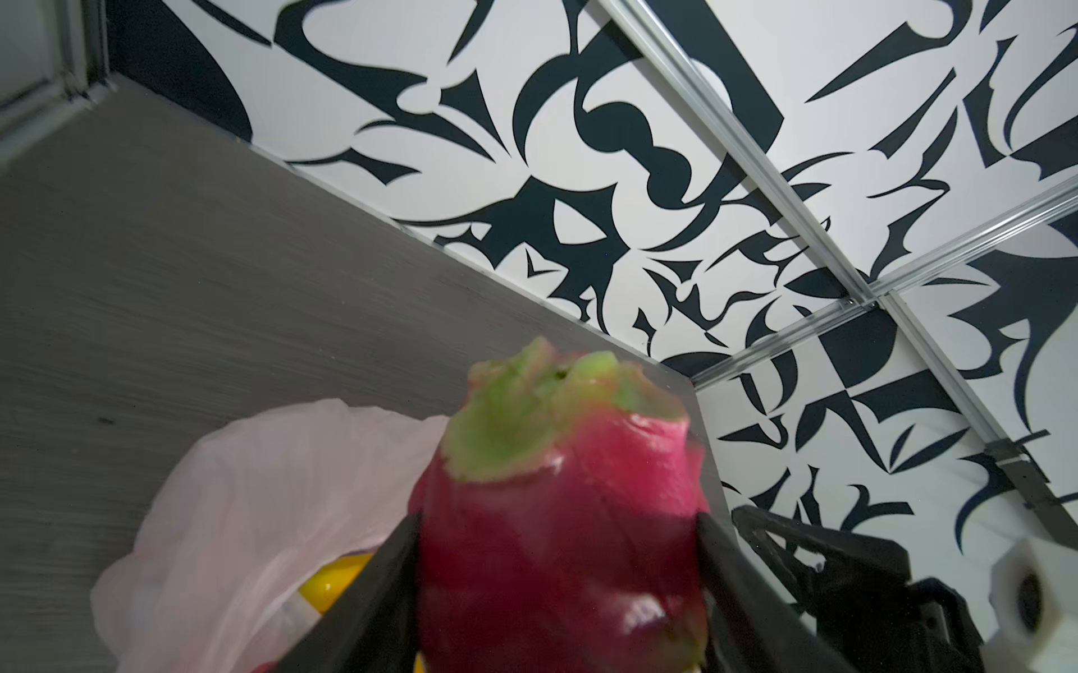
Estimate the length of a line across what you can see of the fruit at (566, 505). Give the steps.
Actual size ≈ 6.8 cm
Endpoints: (409, 505), (705, 505)
Size in pixels = 705 - 409 = 296 px
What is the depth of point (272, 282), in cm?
41.9
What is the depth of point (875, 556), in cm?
19.3
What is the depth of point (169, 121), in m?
0.428
